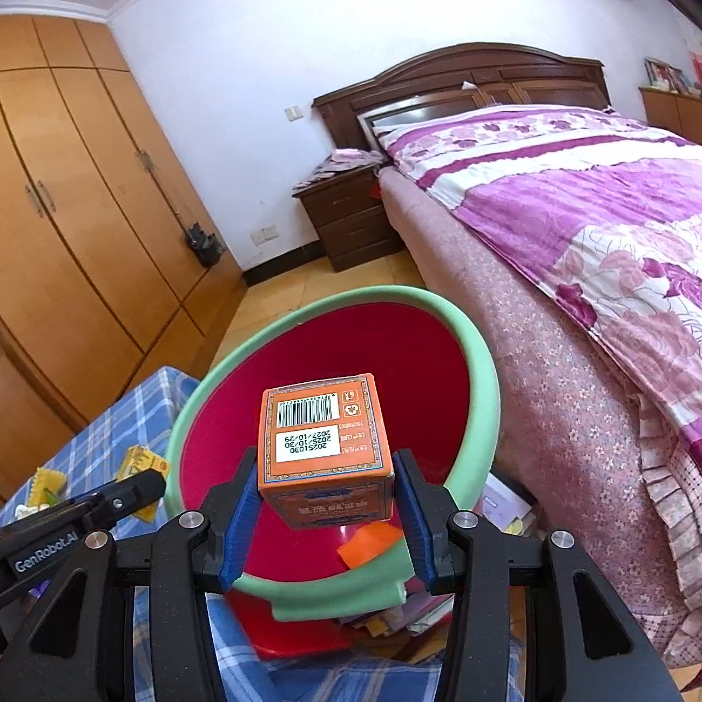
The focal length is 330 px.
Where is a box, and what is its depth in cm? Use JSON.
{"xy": [326, 468], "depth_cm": 10.0}
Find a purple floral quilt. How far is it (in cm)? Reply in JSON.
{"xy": [551, 208], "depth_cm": 38.3}
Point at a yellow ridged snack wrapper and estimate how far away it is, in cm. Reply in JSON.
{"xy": [140, 459], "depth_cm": 17.1}
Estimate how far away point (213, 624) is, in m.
0.146
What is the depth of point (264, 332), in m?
0.307
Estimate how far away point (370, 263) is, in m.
1.776
